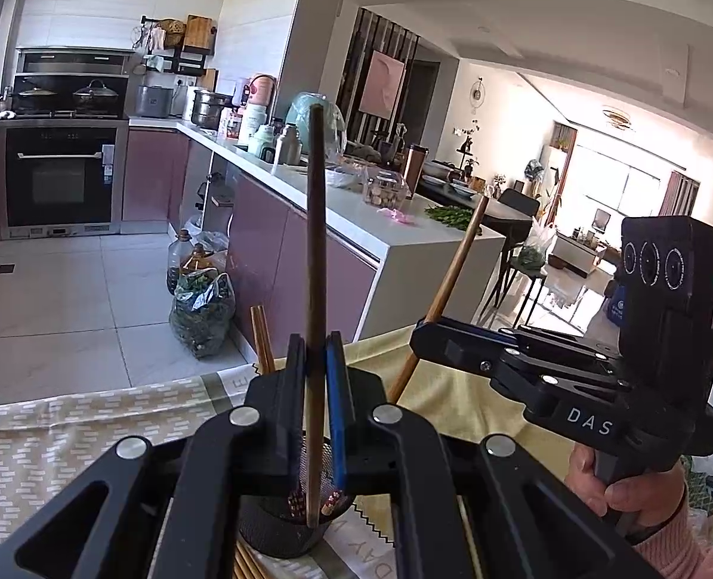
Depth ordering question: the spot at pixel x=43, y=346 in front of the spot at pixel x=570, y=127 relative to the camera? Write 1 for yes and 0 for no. 1
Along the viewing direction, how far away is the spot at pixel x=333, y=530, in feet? 1.0 ft
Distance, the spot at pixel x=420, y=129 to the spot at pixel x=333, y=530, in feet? 15.7 ft
